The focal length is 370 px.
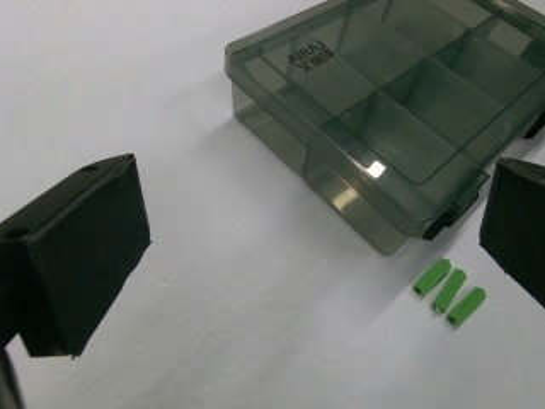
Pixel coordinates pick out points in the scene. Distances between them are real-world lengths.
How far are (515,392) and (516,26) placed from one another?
234mm

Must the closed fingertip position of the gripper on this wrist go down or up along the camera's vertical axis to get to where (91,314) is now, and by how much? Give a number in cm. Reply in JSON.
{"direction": "down", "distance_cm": 2.7}

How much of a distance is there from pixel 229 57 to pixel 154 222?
0.093 metres

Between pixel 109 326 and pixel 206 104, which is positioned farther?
pixel 206 104

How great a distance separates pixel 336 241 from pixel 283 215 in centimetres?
3.1

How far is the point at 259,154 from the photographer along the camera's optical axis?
21.5cm

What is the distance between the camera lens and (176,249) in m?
0.181

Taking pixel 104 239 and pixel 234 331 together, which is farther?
pixel 234 331

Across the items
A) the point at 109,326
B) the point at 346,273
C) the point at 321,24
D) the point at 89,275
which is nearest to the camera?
the point at 89,275

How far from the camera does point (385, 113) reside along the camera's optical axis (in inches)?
7.60

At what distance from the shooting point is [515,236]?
80mm

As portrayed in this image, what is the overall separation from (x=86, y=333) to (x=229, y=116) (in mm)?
174

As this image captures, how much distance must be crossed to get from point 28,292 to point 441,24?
272 mm

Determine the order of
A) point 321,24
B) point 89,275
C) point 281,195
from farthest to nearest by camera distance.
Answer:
point 321,24 → point 281,195 → point 89,275

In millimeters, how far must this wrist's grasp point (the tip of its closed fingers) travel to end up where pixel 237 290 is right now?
83

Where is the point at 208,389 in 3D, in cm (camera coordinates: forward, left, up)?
(15.0, 2.6, -7.4)

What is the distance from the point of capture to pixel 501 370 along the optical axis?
0.162 meters

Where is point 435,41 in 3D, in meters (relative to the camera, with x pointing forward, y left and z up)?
(0.238, -0.108, 0.108)

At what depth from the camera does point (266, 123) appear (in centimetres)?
20.5

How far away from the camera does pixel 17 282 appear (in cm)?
6.3

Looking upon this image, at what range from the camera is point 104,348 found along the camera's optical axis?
155 mm

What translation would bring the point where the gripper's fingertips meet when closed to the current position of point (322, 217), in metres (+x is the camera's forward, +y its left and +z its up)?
(0.090, -0.016, -0.011)

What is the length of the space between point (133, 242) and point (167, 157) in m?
0.126

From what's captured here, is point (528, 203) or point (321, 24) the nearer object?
point (528, 203)

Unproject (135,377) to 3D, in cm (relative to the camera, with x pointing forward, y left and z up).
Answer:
(15.0, 5.5, -6.9)

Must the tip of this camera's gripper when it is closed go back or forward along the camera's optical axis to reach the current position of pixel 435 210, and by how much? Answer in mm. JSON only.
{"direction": "forward", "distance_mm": 44}

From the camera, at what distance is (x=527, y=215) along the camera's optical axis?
0.077 metres
